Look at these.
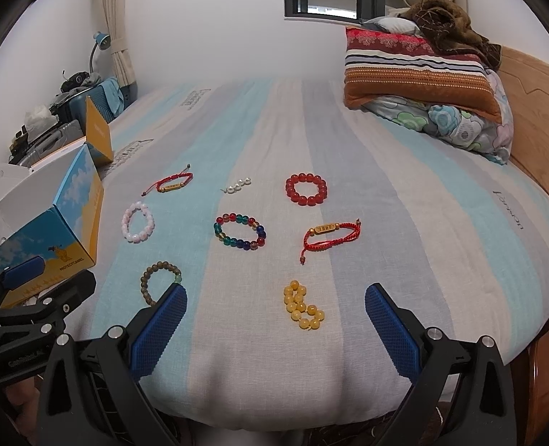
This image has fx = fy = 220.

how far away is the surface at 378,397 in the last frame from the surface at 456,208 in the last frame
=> 36.9 centimeters
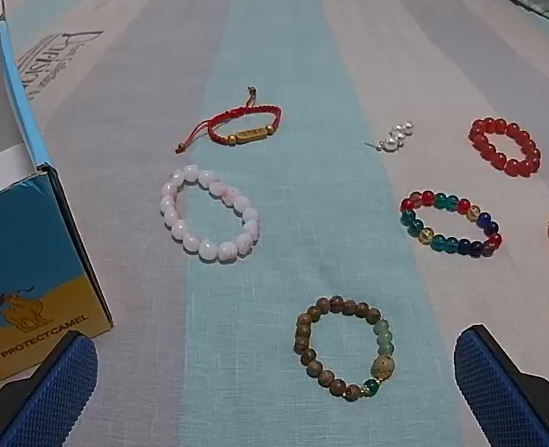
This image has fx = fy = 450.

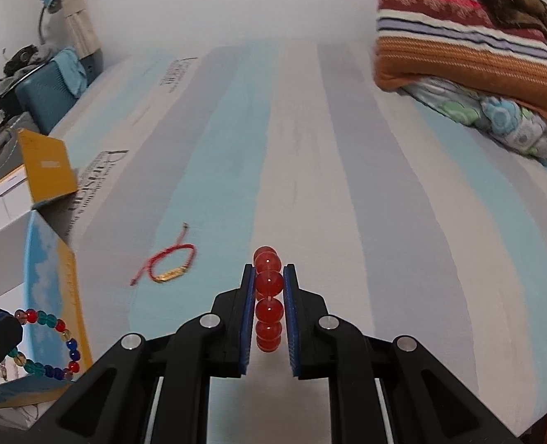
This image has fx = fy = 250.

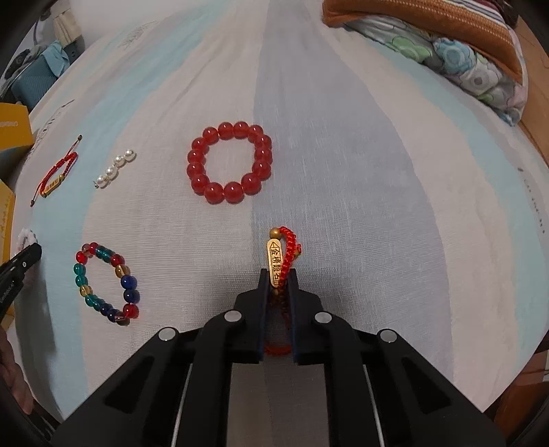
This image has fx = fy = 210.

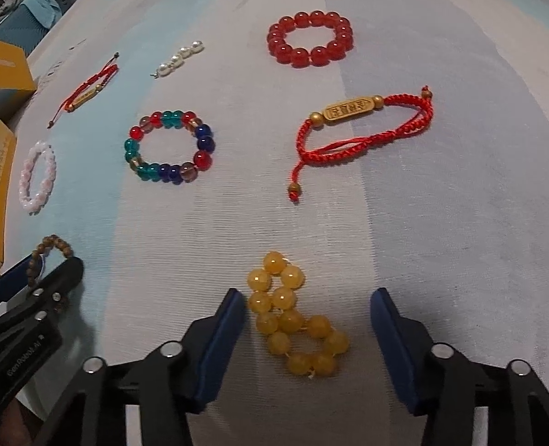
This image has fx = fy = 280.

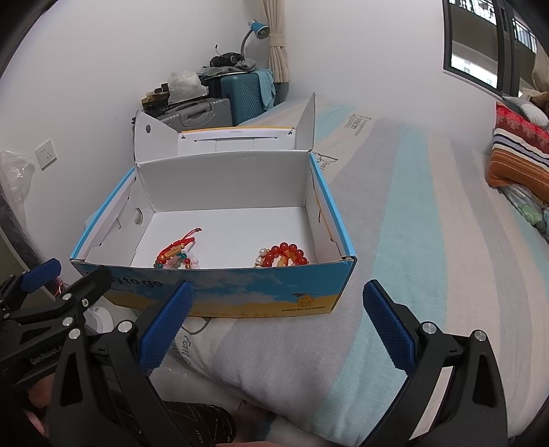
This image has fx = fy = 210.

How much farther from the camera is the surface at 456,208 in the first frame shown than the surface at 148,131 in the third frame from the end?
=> 15.2 centimeters
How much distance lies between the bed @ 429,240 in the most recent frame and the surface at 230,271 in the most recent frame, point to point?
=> 37.9 centimeters
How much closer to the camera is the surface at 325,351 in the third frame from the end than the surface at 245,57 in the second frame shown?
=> 41.7 centimeters
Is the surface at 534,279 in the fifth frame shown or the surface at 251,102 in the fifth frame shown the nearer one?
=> the surface at 534,279 in the fifth frame shown
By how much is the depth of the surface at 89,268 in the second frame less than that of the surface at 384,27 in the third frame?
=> 35.0 centimeters
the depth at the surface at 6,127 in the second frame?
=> 33.4 centimeters
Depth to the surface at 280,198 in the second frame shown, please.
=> 30.9 centimeters
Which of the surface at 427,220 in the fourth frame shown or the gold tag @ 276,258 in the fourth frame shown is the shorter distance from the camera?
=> the gold tag @ 276,258 in the fourth frame shown
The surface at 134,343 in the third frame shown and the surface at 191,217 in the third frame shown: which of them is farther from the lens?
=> the surface at 191,217 in the third frame shown
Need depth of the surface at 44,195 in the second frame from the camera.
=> 15.9 centimeters
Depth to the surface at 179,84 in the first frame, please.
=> 106.2 centimeters
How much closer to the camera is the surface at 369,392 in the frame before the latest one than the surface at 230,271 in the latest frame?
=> 8.0 centimeters
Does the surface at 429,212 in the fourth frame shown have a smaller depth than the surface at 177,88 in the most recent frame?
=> yes
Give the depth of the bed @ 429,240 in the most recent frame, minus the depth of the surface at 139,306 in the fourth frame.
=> 23.8 centimeters
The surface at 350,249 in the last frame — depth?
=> 18.8 centimeters
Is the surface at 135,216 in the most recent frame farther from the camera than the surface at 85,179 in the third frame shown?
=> no
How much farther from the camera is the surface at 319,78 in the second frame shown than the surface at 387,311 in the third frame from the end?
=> 33.2 centimeters
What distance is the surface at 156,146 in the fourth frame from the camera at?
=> 16.0 centimeters
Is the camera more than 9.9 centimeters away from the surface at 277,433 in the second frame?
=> yes
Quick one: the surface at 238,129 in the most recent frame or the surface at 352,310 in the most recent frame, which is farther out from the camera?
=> the surface at 238,129 in the most recent frame
